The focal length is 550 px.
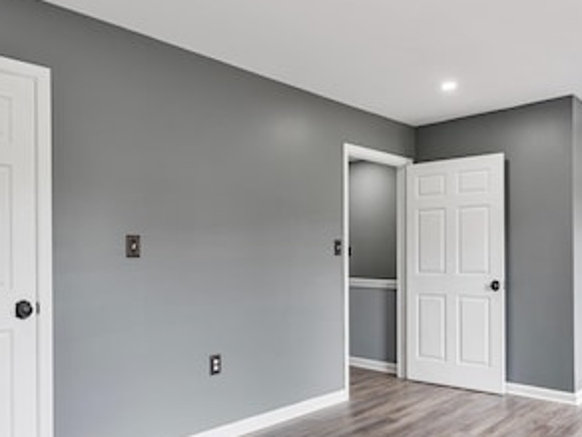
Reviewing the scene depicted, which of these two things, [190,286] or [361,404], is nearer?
[190,286]

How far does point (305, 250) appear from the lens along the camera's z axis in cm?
416

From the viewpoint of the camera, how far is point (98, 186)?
2.98 metres

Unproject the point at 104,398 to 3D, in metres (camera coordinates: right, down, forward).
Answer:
(-0.99, 0.96, 2.88)

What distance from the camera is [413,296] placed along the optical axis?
5088mm

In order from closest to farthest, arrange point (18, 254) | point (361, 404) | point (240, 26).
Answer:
point (18, 254) → point (240, 26) → point (361, 404)

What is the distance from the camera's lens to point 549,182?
4.42 metres

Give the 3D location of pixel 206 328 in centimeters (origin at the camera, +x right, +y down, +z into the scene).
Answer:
(-52, 69, 341)

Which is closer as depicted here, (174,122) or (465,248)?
(174,122)

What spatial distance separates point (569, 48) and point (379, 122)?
1.81m

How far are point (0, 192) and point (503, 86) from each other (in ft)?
11.1

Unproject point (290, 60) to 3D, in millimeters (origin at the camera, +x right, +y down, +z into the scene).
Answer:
(0, -986, 3696)

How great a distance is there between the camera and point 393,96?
14.6 feet

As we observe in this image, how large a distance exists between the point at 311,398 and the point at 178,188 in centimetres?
190

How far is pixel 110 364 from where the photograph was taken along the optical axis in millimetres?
2923

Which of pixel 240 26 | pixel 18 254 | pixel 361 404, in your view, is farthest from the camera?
pixel 361 404

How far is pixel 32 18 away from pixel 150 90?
2.18ft

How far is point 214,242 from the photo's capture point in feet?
11.5

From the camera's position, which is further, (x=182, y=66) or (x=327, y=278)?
(x=327, y=278)

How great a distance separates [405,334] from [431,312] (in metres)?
0.35

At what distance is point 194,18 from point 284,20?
1.55ft

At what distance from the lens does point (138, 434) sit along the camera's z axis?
3.00 m

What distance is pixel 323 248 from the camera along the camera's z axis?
14.2 ft
